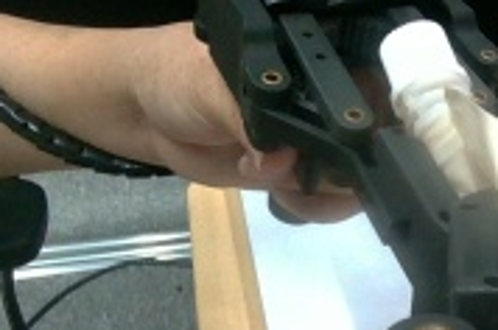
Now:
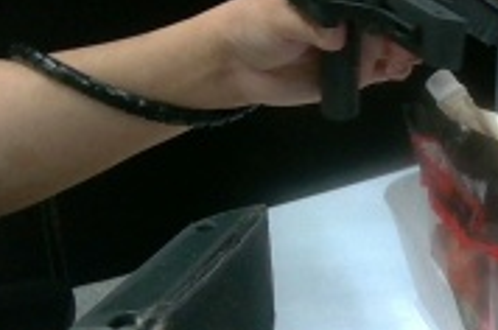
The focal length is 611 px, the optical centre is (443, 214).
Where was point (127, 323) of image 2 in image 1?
on the gripper
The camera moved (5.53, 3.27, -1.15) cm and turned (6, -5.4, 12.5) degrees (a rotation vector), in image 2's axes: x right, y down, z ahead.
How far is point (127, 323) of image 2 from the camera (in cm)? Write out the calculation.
Same point in image 1: it moves with the camera, so can't triangulate
Estimated depth ~ 6.5 cm
